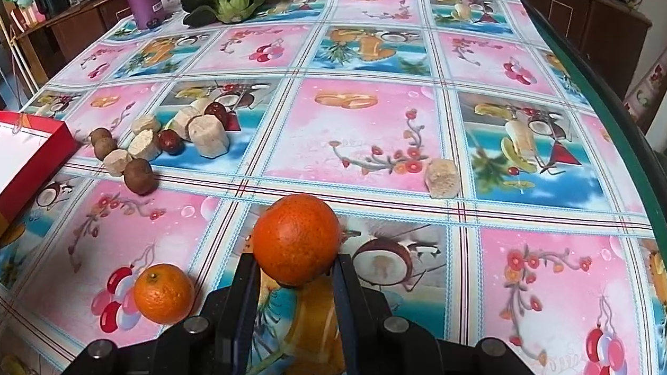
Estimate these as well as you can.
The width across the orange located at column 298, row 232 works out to 32 mm.
